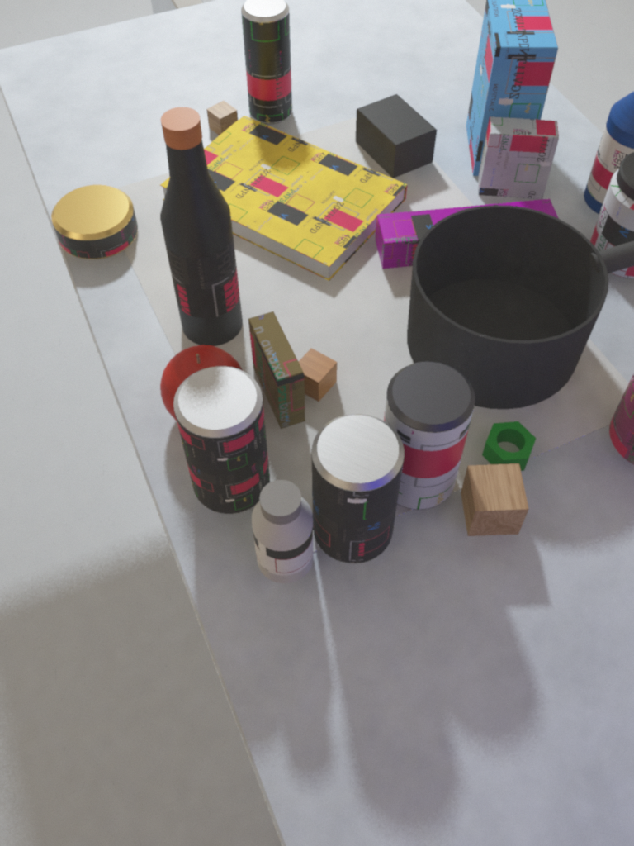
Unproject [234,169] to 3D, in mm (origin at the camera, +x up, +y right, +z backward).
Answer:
(281, -92, -931)

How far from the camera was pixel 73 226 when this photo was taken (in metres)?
0.858

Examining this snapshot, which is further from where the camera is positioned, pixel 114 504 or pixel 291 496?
pixel 114 504

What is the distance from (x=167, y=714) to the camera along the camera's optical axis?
4.257 ft

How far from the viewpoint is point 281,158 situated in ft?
3.093

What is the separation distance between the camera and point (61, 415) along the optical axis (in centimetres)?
162.8

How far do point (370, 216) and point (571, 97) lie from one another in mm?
1603

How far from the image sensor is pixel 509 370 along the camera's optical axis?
28.25 inches

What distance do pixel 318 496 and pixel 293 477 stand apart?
0.357 feet

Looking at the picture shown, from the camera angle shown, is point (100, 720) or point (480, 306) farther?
point (100, 720)

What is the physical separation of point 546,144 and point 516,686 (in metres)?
0.556

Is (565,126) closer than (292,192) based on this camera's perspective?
No

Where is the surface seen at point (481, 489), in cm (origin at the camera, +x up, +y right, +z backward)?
(-5.3, 13.1, -66.9)

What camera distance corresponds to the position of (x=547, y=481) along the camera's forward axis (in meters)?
0.722

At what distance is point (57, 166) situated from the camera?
0.970 metres

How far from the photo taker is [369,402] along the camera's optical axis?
77.1 cm

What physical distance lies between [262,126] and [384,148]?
0.487 feet
